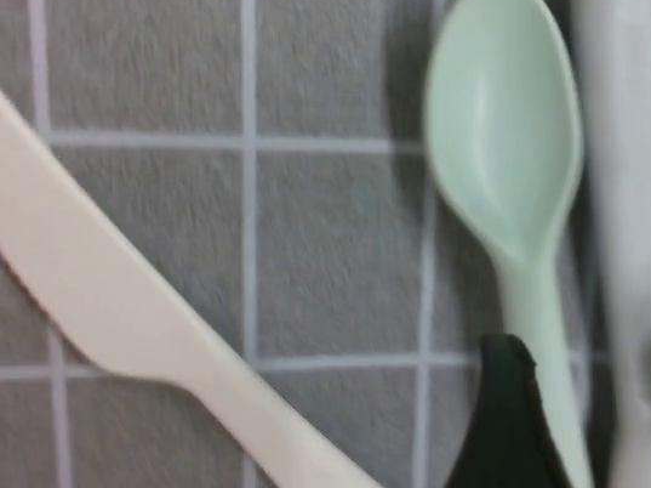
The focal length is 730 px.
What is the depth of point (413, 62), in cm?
16.5
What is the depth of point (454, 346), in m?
0.185
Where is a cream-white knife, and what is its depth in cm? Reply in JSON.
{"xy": [98, 288], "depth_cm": 15.7}
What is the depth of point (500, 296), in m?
0.183
